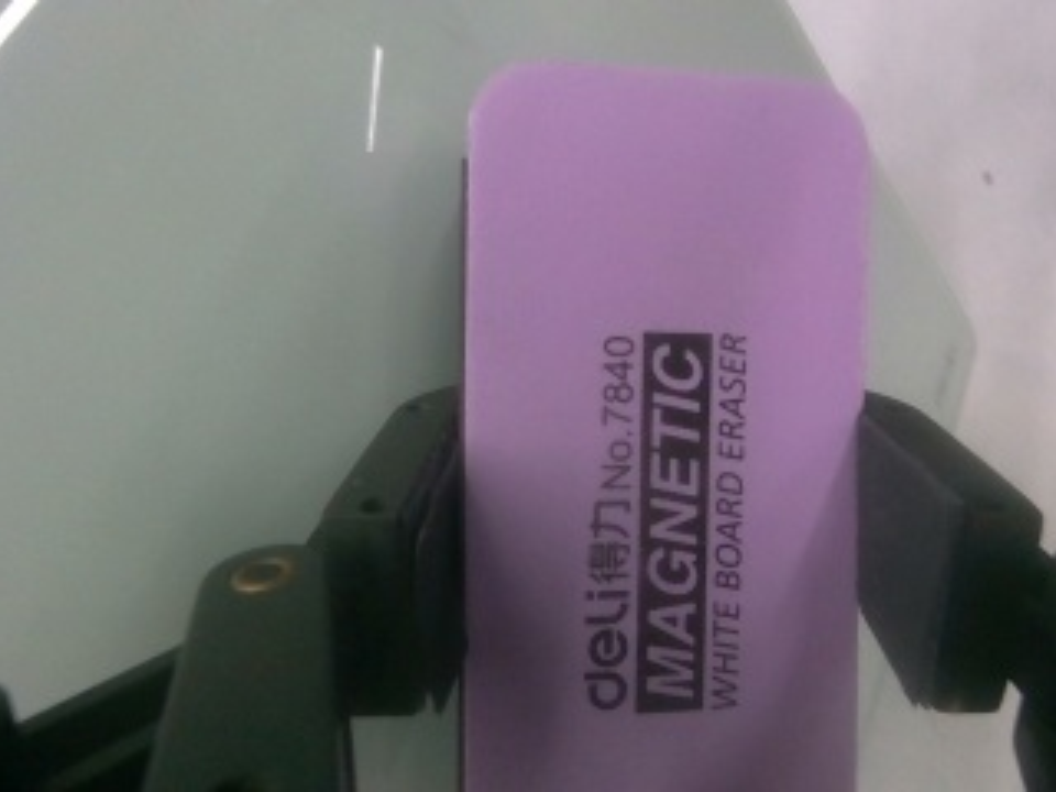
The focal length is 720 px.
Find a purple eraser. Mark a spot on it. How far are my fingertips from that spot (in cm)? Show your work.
Where the fingertips would meet: pixel (642, 444), depth ≈ 11.4 cm
Purple eraser: pixel (671, 186), depth ≈ 8.2 cm
Ahead = object depth - fingertip depth = 8.2 - 11.4 = -3.2 cm
Right of the fingertips ≈ 0.1 cm
Down from the fingertips ≈ -3.2 cm
Straight-line distance = √(ahead² + right² + down²) = √((-3.2)² + 0.1² + (-3.2)²) = 4.5 cm
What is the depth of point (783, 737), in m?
0.081
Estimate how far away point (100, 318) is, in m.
0.096
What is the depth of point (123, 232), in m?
0.098
